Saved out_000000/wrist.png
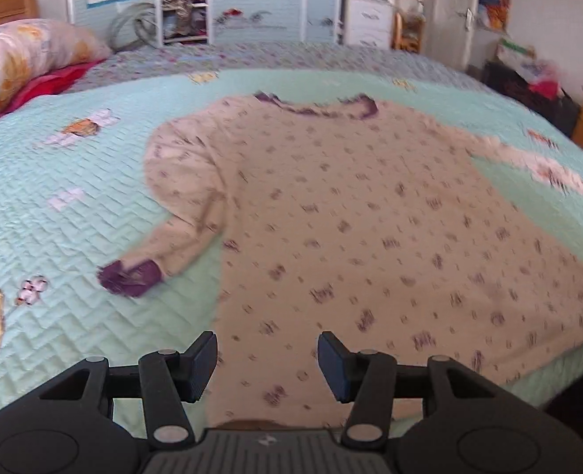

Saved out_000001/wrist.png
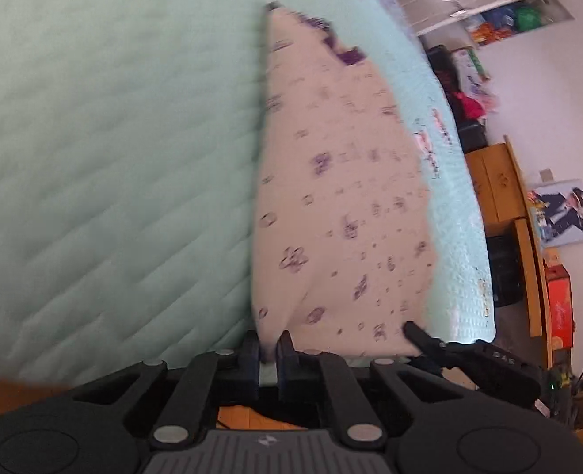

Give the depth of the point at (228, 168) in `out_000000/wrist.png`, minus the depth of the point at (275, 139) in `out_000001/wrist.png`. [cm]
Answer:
20.1
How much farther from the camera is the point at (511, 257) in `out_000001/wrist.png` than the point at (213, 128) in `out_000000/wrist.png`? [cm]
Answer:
92.1
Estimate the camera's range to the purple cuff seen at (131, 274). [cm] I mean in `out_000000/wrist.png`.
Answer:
22.0
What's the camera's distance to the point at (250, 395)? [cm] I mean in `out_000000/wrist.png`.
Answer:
17.8
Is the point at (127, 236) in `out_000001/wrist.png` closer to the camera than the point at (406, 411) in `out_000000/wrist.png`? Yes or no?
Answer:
yes
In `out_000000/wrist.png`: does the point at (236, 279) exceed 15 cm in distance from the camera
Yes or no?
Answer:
yes
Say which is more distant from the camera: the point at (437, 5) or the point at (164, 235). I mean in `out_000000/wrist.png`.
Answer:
point at (437, 5)
